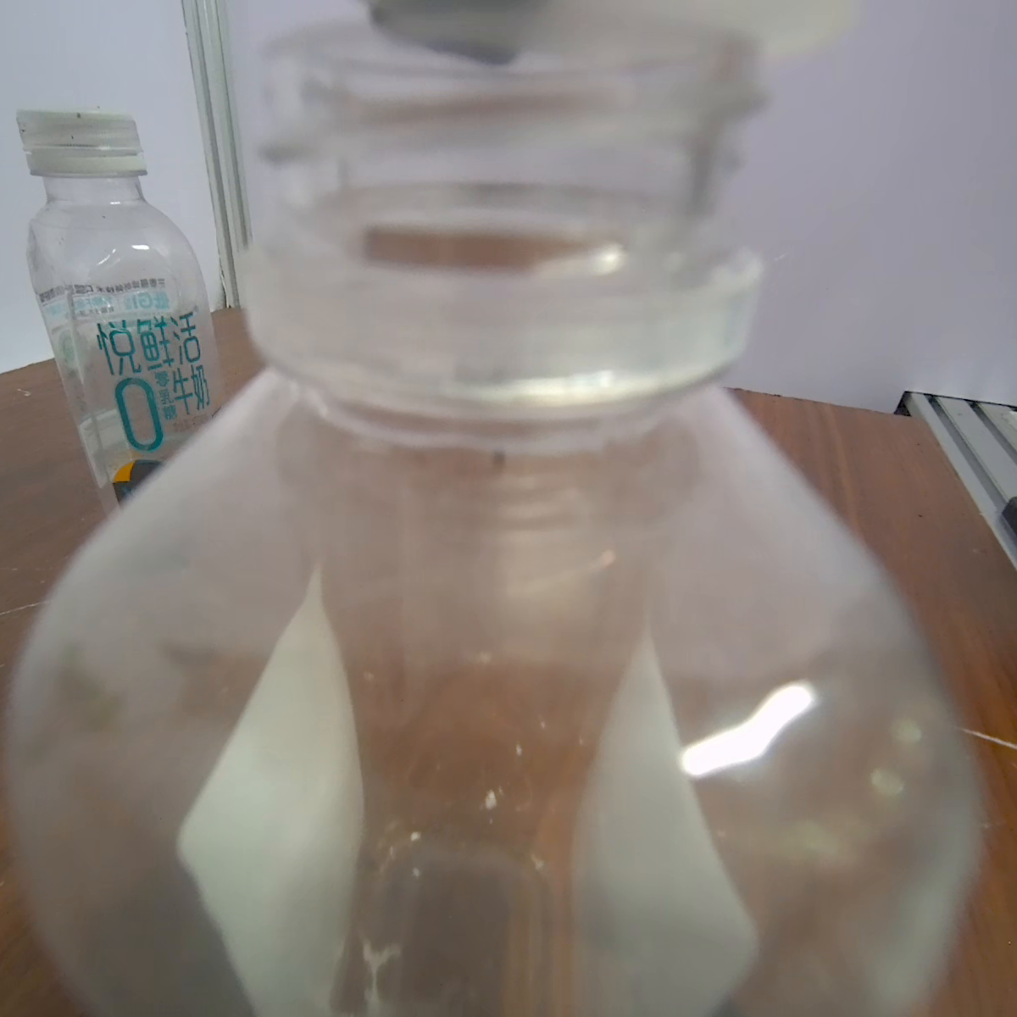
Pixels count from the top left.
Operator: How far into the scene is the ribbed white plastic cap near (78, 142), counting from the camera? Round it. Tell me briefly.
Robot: Roughly 0.20 meters.
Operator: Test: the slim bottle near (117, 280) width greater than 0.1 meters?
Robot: no
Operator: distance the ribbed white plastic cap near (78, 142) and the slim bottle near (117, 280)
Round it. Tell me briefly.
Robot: Roughly 0.04 meters.
